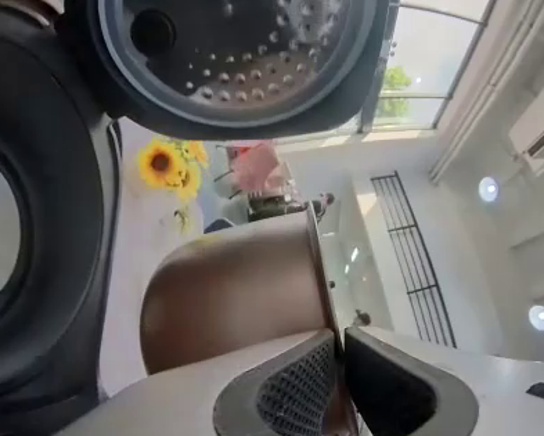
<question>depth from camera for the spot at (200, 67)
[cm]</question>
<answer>18.3 cm from the camera.</answer>
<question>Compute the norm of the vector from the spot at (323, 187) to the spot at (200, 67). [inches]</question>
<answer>213.9 in or so.</answer>
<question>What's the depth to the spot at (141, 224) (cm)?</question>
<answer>Somewhere near 47.5 cm.</answer>
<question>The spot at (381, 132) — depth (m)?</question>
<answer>Somewhere near 3.942 m.</answer>
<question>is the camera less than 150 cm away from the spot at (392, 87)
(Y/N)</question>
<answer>N</answer>
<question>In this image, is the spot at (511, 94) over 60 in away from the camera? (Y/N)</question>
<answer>Y</answer>
